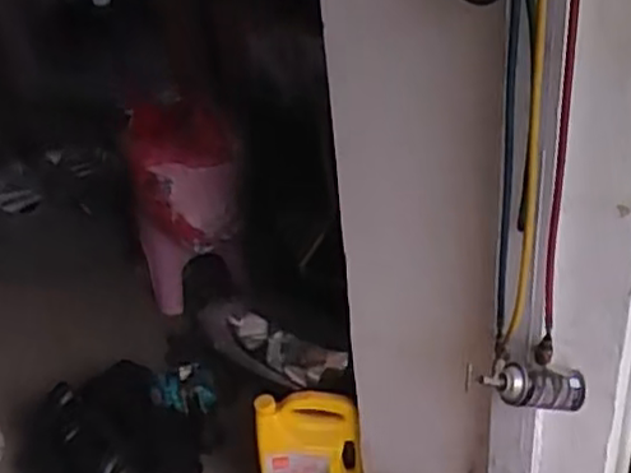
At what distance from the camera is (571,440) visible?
1290 mm

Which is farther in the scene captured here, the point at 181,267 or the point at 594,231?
the point at 181,267

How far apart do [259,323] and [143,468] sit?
434 millimetres

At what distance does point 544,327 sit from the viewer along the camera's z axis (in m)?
1.154

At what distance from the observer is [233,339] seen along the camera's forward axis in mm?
2030

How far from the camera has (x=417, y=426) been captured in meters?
1.567

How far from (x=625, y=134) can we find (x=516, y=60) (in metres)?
0.161

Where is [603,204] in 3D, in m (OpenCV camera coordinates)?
(0.372, -0.041, 1.024)

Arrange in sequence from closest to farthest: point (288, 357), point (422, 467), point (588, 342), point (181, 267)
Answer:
point (588, 342) < point (422, 467) < point (288, 357) < point (181, 267)

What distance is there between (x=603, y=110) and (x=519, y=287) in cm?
28.5

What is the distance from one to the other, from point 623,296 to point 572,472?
399 mm

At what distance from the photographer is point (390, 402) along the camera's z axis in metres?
1.611

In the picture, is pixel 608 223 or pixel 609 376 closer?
pixel 608 223

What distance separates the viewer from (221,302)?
2077 mm

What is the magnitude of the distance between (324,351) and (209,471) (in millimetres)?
349

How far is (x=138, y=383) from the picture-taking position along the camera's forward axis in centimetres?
179.4

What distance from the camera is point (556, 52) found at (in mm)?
936

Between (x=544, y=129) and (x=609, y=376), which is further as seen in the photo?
(x=609, y=376)

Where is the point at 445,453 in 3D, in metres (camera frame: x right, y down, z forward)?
(0.245, 0.408, 1.523)

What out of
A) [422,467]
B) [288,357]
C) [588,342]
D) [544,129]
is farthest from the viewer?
[288,357]

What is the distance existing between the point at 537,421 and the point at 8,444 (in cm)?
121.0

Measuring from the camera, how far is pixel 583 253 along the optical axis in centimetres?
107.3

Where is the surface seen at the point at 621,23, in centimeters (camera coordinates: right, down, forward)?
(35.5, -24.8, 91.7)
